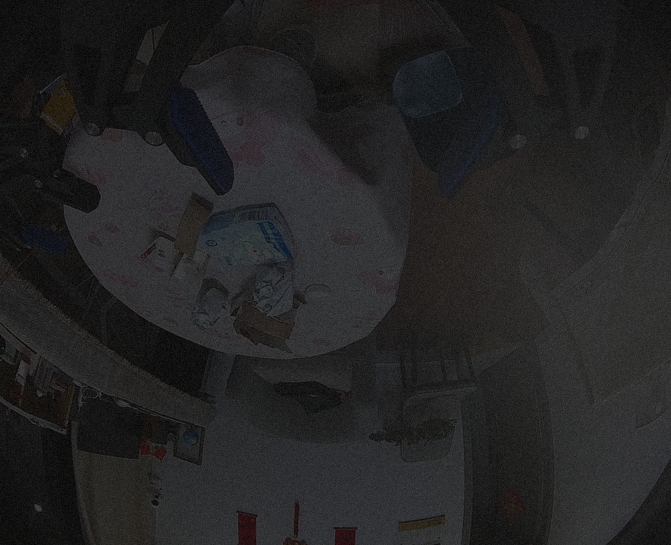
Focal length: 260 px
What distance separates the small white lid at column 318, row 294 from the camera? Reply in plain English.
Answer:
It's roughly 29.7 centimeters from the lens.
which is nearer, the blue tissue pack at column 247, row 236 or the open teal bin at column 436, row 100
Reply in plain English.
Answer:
That's the blue tissue pack.
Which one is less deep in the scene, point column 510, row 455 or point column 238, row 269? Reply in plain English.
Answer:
Point column 238, row 269 is nearer.
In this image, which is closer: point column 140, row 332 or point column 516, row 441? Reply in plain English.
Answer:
point column 140, row 332
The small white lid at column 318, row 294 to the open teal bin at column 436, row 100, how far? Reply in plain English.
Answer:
approx 58.8 centimeters
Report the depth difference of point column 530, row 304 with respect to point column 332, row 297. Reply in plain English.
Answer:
98.6 centimeters.
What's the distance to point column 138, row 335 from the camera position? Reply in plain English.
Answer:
About 127.8 centimeters from the camera.
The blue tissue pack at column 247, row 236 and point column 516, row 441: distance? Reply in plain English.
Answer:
269.3 centimeters or so.
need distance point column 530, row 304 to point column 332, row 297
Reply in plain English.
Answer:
Looks like 158.7 centimeters.
